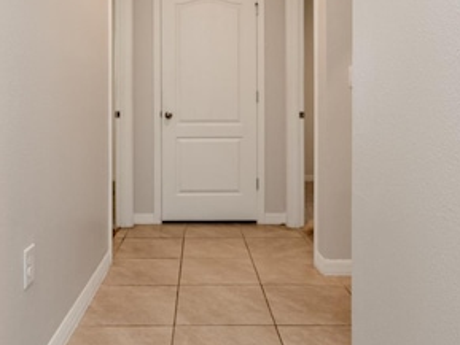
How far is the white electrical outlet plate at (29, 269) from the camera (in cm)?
144.1
